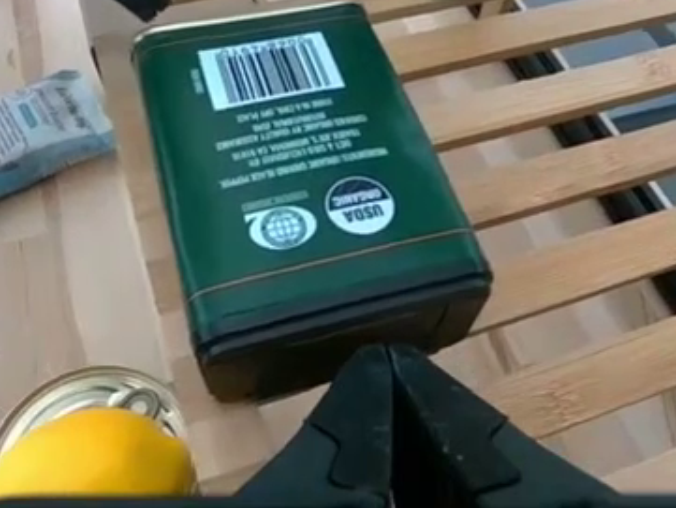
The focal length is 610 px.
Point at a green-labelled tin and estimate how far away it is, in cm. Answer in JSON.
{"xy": [332, 257], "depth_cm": 11.5}
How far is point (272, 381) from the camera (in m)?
0.119
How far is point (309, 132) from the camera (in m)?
0.128
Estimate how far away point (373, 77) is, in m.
0.135
